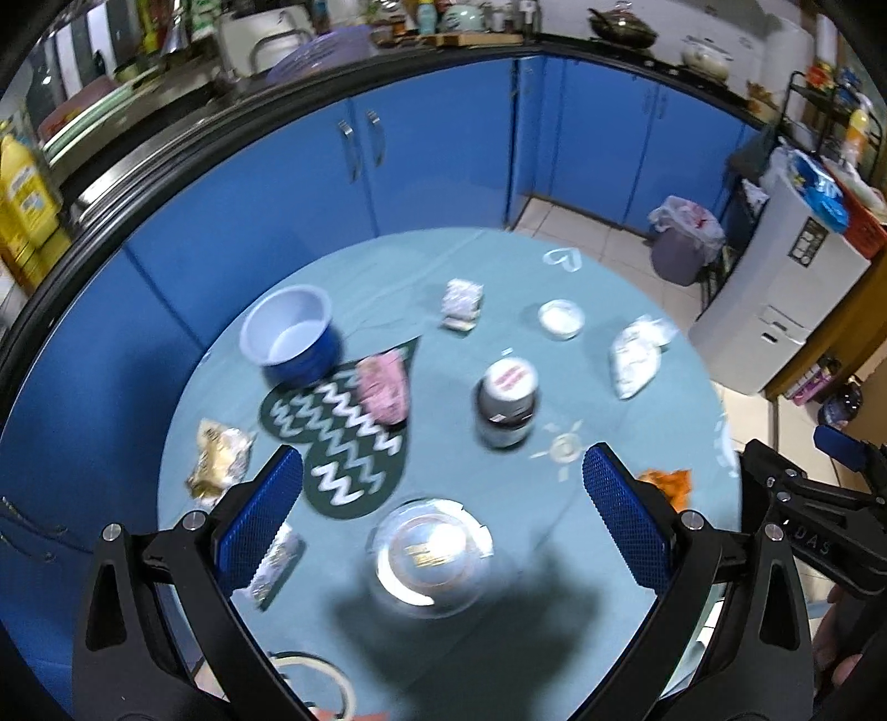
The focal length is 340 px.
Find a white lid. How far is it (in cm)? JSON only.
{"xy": [509, 379], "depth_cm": 20.6}
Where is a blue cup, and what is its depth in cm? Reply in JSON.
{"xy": [287, 336], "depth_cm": 31.4}
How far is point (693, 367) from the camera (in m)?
0.277
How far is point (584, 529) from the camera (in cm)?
20.9
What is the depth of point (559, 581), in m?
0.190
